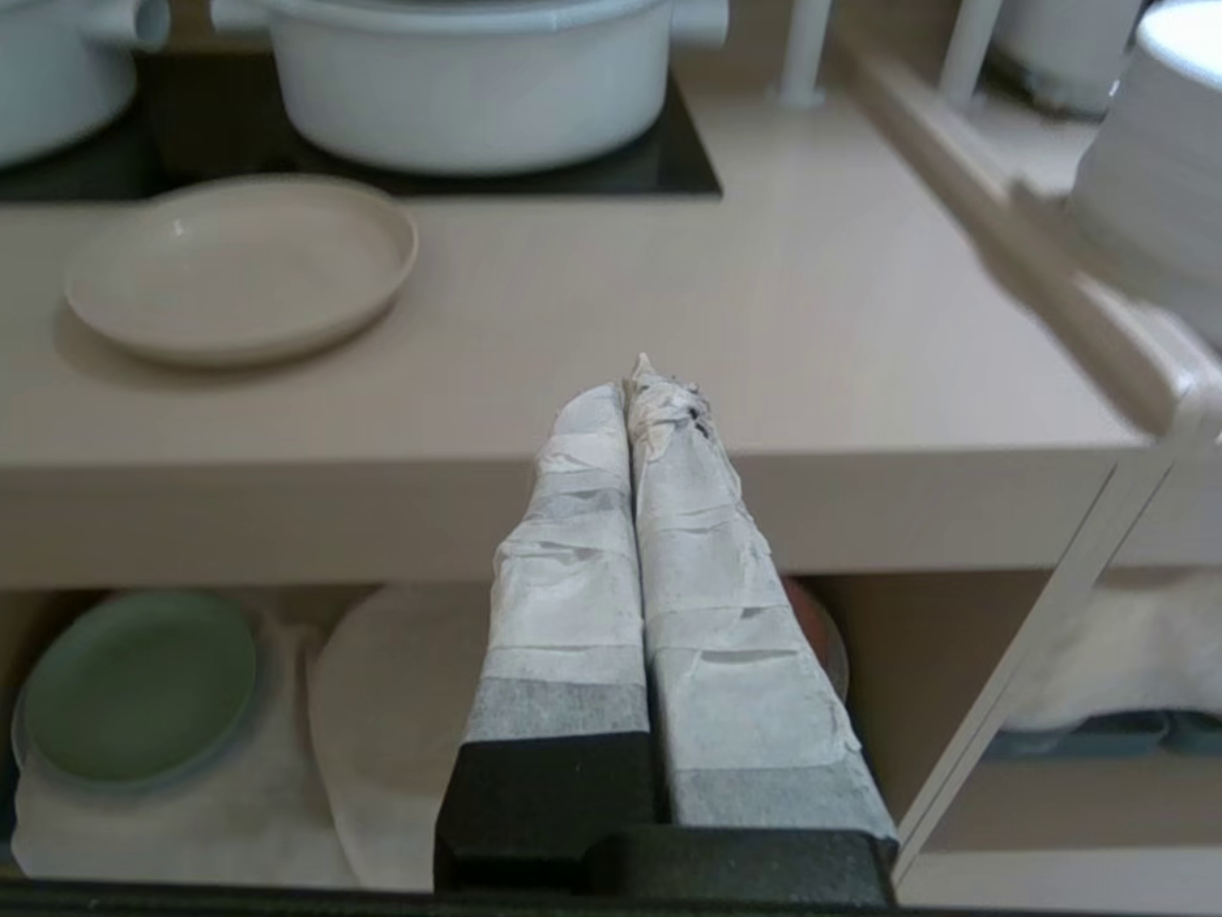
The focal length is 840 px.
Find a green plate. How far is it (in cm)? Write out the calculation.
Position in the image: (144, 677)
Edges: (25, 690), (255, 690)
Span in pixels = 255 - 25 = 230 px
Actual span ≈ 20.0 cm
Distance = focal length · actual span / span in pixels = 840 · 20.0 / 230 = 73.0 cm
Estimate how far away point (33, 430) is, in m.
0.40
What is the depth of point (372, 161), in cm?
60.6
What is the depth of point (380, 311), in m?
0.48
